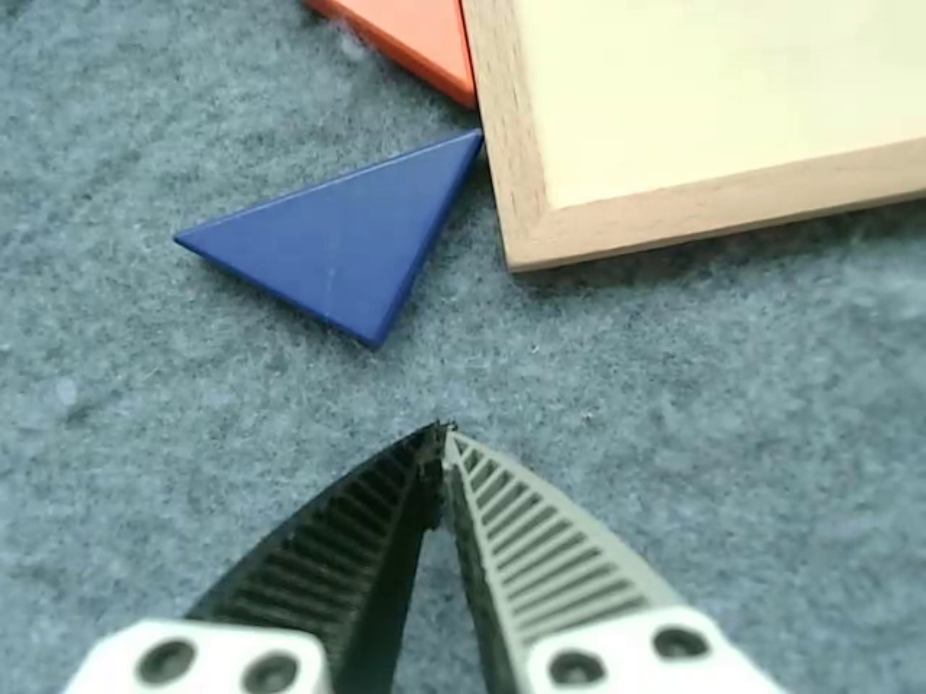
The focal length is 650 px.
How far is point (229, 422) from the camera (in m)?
0.139
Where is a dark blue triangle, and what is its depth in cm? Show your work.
Position in the image: (339, 246)
Edge pixels: (327, 182), (382, 341)
Apparent size = √((382 − 327)² + (341 − 182)²) = 168 px
Real size ≈ 3.3 cm
Depth = focal length × real size / apparent size = 650 × 3.3 / 168 = 12.8 cm
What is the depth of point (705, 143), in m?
0.130
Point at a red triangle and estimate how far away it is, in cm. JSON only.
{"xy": [423, 35], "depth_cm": 12.9}
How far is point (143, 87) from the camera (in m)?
0.144
